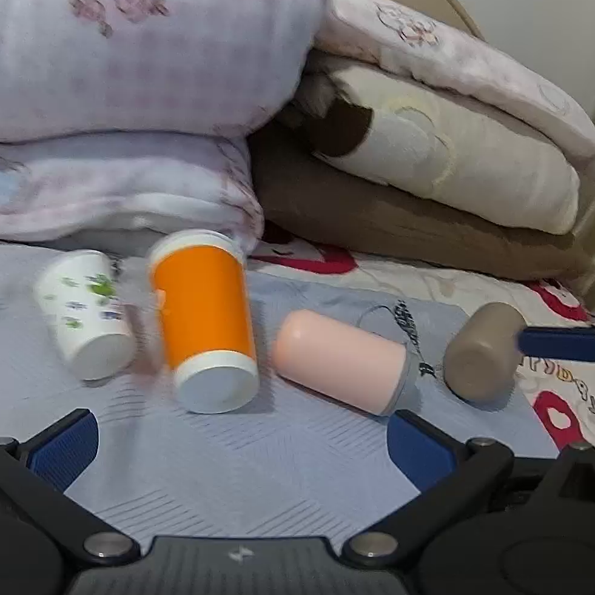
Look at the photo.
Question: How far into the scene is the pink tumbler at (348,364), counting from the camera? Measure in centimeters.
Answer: roughly 34.5 cm

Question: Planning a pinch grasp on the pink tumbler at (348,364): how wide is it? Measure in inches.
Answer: roughly 2.3 in

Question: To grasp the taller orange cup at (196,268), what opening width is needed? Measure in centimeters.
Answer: roughly 6.8 cm

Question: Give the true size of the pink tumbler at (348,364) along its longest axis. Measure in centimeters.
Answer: roughly 11.0 cm

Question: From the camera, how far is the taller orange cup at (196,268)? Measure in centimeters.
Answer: roughly 35.6 cm

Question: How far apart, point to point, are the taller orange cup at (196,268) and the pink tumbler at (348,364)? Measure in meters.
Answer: roughly 0.141 m

